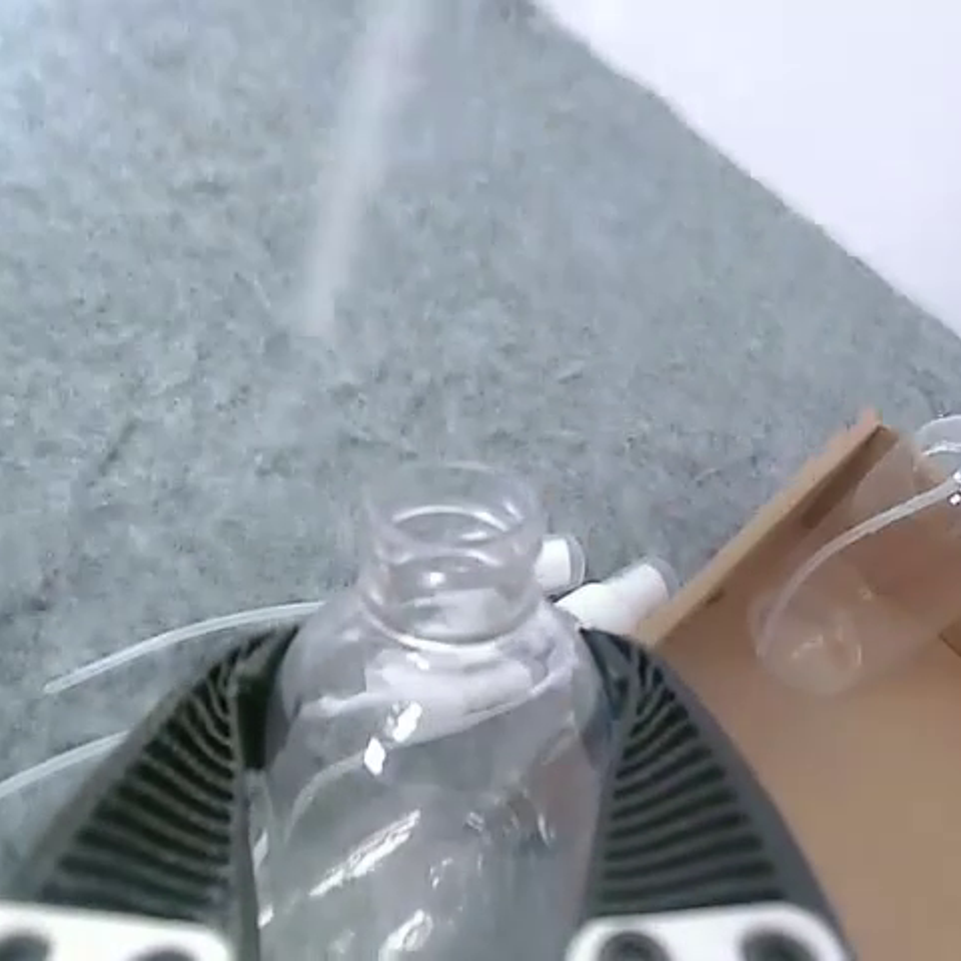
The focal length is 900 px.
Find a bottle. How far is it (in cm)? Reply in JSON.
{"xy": [437, 725], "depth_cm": 11.3}
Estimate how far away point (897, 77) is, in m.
0.386
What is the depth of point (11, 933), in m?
0.074
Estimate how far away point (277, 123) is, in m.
0.351
